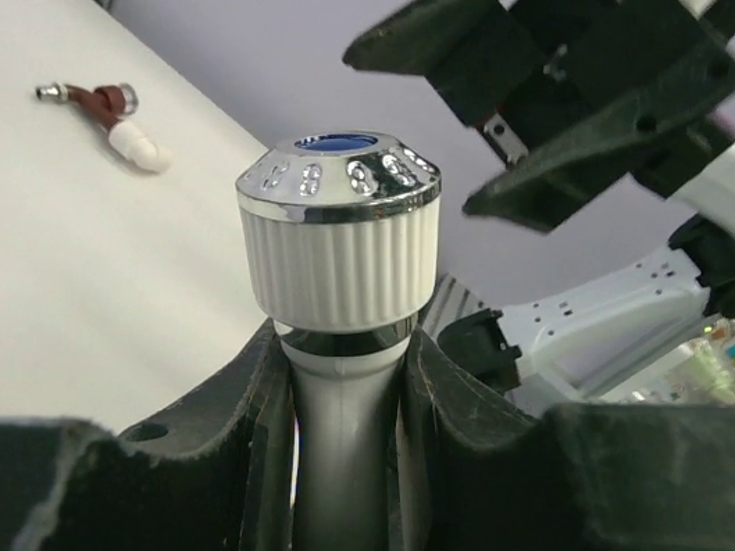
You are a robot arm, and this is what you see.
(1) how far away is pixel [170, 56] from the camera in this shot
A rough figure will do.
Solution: Its depth is about 35 inches.
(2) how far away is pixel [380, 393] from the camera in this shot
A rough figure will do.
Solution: Its depth is about 4 inches.
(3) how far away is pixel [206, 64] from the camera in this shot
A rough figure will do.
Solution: Its depth is about 34 inches.
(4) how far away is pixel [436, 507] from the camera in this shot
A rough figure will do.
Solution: Its depth is about 3 inches.
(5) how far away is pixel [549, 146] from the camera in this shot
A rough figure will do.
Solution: Its depth is about 8 inches.
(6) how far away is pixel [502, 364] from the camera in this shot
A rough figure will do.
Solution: Its depth is about 21 inches.
